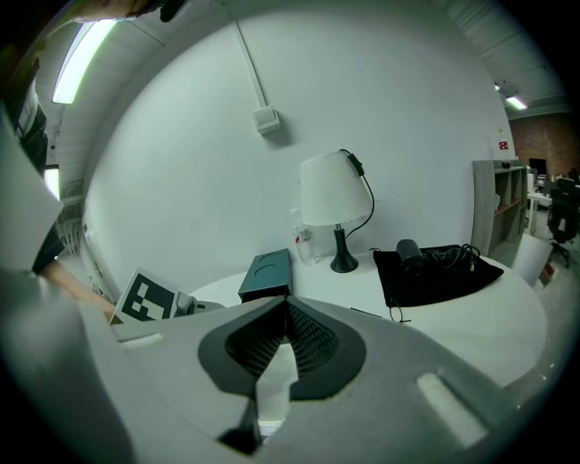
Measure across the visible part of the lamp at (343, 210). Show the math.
Real span ≈ 18.9 cm
Opposite edges: (304, 222), (373, 202)
Span in the image = √((373 - 304)² + (222 - 202)²) = 72 px
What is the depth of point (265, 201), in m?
0.534
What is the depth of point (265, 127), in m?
0.418
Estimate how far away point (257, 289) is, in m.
0.360
